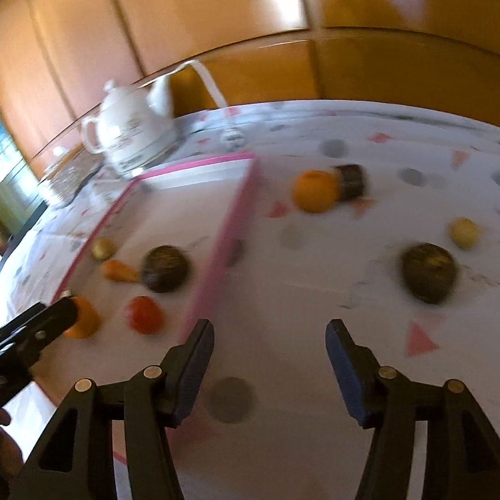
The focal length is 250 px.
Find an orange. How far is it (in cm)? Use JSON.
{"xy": [315, 193], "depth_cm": 20.9}
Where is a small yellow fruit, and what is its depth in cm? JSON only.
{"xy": [463, 231], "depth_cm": 16.2}
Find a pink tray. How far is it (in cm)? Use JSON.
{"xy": [197, 206], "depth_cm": 26.5}
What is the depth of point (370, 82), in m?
0.313
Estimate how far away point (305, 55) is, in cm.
31.1
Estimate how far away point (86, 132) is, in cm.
36.0
